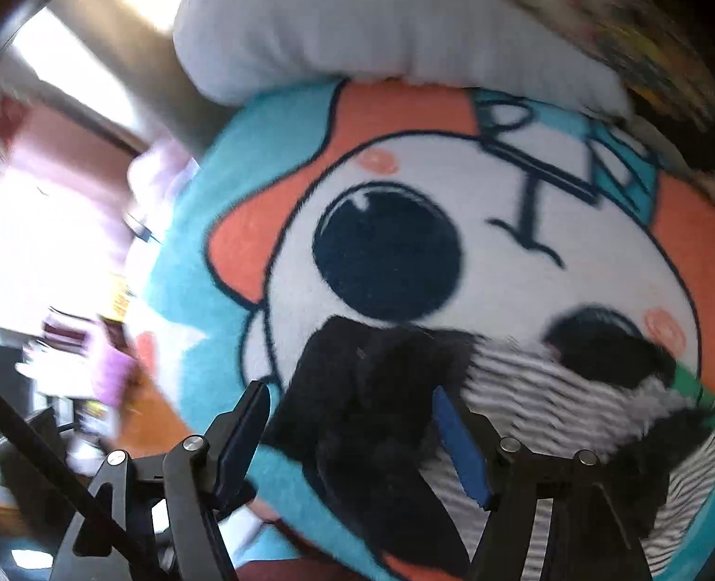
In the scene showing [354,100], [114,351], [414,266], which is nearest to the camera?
[414,266]

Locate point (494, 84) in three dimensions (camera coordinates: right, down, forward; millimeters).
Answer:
(109, -166, 167)

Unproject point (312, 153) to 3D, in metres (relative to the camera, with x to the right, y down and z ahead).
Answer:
(-0.039, -0.120, 0.229)

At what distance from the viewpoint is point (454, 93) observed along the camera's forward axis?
0.199 m

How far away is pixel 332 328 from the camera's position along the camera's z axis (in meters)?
0.148

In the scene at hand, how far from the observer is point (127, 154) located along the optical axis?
105.9 centimetres

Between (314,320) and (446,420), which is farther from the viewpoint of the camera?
(314,320)

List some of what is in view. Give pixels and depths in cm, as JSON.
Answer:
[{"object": "pants", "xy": [371, 399], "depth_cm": 12.5}]

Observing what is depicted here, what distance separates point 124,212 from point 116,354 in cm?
81.2

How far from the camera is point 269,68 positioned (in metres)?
0.202

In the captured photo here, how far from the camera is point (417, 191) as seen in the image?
7.39 inches

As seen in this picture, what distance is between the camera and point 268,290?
0.672 ft

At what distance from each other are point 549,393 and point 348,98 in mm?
288

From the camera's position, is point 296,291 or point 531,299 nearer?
point 531,299

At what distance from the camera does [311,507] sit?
0.511ft

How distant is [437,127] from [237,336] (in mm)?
227

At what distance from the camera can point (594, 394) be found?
108 millimetres

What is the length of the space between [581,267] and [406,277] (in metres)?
0.114
